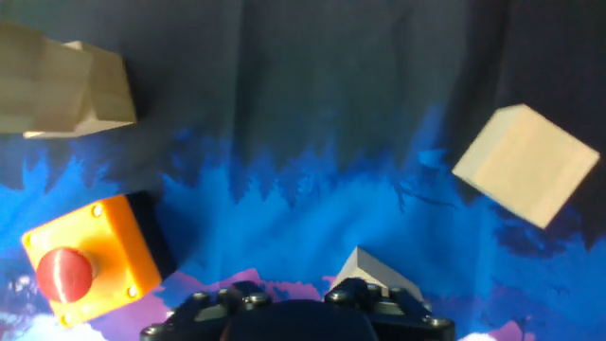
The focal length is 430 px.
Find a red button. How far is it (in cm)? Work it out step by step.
Pixel: (85, 260)
Endpoints: (36, 275), (92, 275)
Span in pixels = 92 - 36 = 56 px
Physical span: about 4.0 cm
Depth = focal length * physical span / span in pixels = 430 * 4.0 / 56 = 30.7 cm
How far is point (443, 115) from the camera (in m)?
0.340
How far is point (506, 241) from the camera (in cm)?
34.3
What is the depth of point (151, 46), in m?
0.363
